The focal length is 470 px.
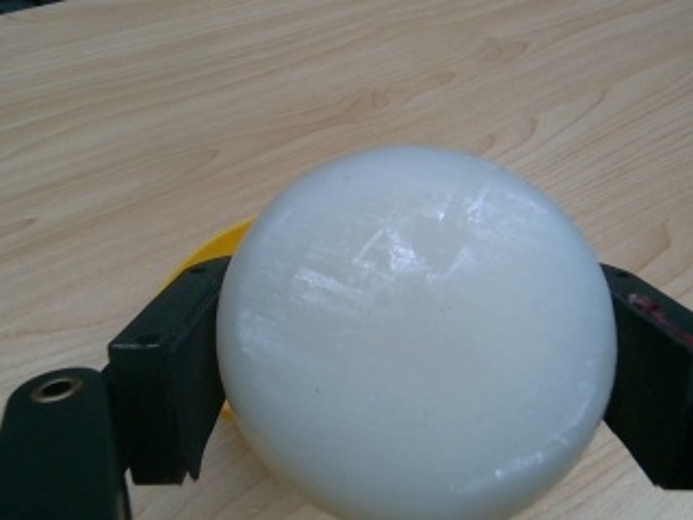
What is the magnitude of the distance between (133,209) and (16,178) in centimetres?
6.8

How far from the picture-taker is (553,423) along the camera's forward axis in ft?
0.218

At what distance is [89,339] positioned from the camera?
0.210m

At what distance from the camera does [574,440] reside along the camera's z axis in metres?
0.067

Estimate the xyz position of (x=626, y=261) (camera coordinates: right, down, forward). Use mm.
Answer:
(149, 1, 245)

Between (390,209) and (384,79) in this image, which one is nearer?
(390,209)

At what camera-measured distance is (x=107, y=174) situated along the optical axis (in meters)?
0.257

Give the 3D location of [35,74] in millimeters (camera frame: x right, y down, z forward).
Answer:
(-192, -115, 292)

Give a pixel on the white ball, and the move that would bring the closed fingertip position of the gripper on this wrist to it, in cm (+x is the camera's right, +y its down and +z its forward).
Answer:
(416,334), offset (-0.2, 0.3, -4.5)

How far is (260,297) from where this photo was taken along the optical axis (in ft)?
0.240

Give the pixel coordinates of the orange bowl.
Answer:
[217,248]

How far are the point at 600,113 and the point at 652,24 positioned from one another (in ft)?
0.407

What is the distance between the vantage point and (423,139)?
0.922 feet

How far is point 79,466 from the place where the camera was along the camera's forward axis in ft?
0.170

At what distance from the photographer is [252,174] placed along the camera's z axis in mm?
262

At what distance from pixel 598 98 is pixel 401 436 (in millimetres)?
320

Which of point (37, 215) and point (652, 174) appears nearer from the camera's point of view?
point (37, 215)

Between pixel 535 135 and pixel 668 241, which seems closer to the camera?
pixel 668 241

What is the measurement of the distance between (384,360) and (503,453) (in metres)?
0.021
